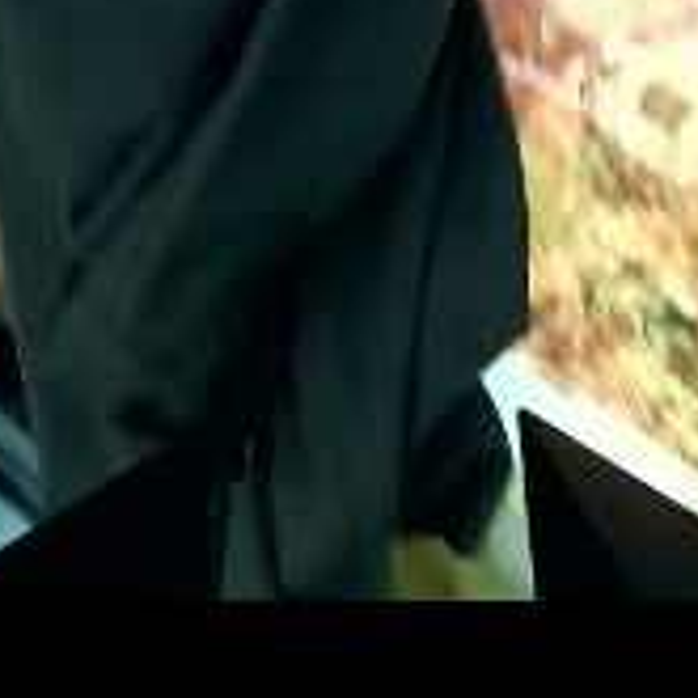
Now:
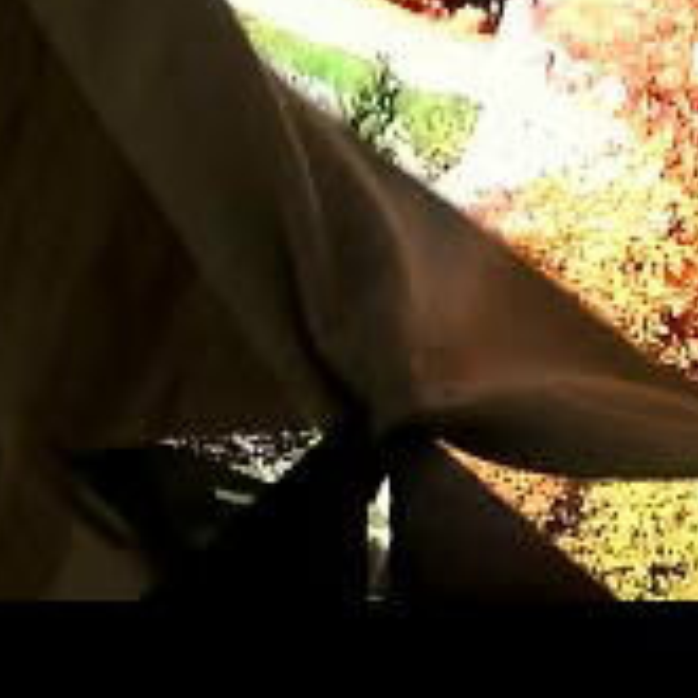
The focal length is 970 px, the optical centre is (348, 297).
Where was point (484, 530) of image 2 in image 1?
on the gripper
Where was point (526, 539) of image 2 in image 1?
on the gripper
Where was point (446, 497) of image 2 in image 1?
on the gripper
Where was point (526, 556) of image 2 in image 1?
on the gripper
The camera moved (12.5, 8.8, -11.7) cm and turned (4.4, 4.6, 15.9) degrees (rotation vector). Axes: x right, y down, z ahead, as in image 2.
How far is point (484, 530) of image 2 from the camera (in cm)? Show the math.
In image 1: it moves with the camera, so can't triangulate
Estimated depth ≈ 11.7 cm
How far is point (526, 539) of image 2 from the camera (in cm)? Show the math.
In image 1: it moves with the camera, so can't triangulate
Estimated depth ≈ 11.5 cm
